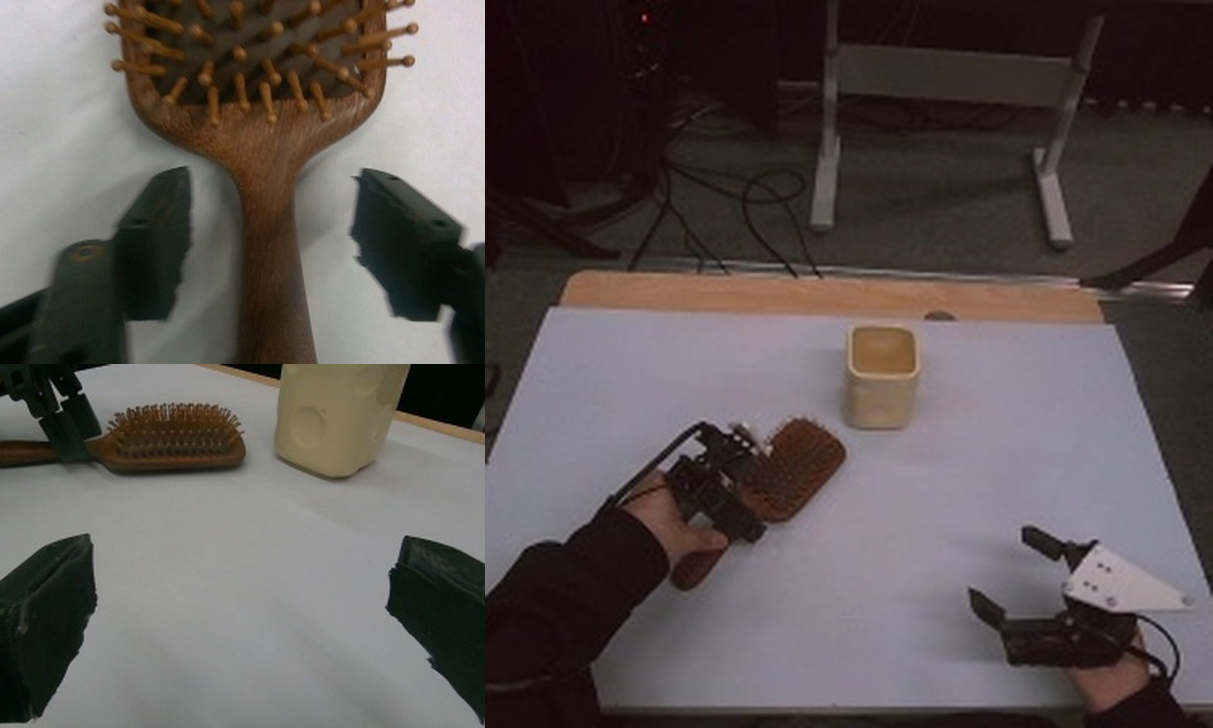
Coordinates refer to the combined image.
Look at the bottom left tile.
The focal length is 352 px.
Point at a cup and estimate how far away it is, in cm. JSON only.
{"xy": [336, 402], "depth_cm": 26.2}
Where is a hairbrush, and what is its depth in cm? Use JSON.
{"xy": [175, 440], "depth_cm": 29.3}
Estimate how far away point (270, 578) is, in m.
0.213
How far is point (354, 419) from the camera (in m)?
0.265
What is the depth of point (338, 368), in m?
0.250
